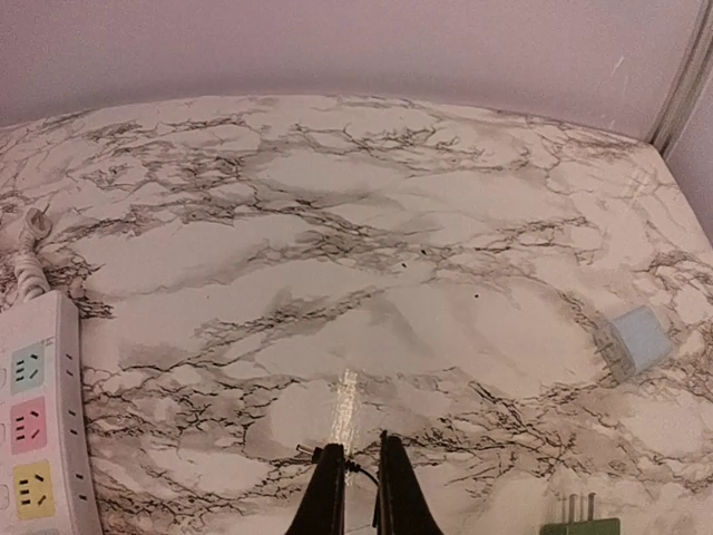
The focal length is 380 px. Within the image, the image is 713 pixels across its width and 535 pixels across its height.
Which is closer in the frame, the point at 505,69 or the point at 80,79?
the point at 505,69

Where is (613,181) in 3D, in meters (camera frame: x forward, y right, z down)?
(0.339, 0.286, -0.090)

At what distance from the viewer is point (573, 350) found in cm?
22.8

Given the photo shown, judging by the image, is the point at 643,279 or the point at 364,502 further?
the point at 643,279

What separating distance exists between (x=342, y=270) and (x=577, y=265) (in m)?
0.189

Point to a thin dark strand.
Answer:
(358,467)

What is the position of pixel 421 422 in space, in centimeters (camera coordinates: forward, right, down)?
(20.6, 4.3, 9.1)

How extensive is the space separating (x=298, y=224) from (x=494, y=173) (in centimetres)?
18.9

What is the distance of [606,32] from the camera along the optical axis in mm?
326

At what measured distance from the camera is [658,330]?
20.3 centimetres

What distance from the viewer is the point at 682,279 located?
0.259 m

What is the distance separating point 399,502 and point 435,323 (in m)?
0.187

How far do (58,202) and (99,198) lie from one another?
63 mm

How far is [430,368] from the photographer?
0.227 metres

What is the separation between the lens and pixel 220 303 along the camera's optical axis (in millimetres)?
258

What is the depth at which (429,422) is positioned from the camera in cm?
20.6

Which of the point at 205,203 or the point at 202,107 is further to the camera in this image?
the point at 202,107

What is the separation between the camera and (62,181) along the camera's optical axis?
35.9 cm
